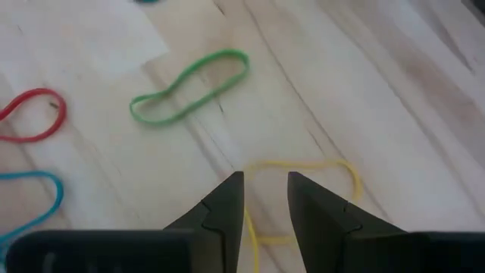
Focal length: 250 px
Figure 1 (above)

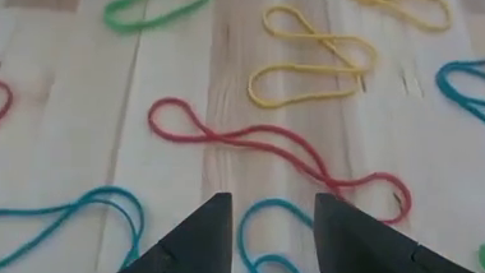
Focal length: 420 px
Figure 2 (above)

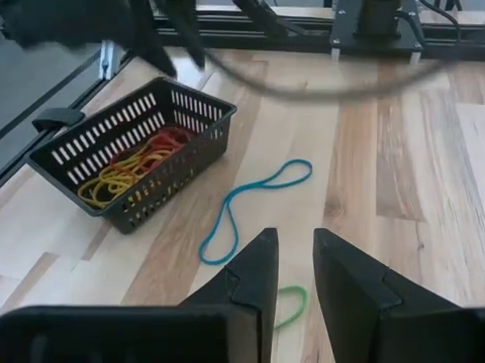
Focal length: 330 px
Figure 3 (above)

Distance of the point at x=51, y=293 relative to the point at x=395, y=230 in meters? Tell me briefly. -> Around 0.271 meters.
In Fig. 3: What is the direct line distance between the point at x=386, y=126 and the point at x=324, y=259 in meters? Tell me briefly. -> 0.302 meters or so.
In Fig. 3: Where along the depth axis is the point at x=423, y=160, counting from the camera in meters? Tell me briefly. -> Looks like 0.306 meters.
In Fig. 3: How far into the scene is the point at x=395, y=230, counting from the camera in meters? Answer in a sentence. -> The point at x=395, y=230 sits about 0.256 meters away.
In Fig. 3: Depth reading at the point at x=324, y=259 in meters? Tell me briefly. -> Maybe 0.089 meters.
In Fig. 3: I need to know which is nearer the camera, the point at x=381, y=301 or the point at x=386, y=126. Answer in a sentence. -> The closer one is the point at x=381, y=301.
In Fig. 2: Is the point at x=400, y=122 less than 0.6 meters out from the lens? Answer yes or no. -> Yes.
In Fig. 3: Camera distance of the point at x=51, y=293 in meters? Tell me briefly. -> Somewhere near 0.255 meters.
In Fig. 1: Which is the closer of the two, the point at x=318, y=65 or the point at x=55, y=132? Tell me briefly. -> Going with the point at x=55, y=132.
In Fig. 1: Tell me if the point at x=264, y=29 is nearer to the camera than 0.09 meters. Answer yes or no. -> No.
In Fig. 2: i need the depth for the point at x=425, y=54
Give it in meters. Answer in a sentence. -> The point at x=425, y=54 sits about 0.272 meters away.
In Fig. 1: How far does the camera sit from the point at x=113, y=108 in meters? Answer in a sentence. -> The camera is 0.143 meters from the point at x=113, y=108.
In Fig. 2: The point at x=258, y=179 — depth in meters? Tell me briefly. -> Around 0.213 meters.
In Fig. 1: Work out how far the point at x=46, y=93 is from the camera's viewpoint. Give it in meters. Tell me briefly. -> About 0.141 meters.
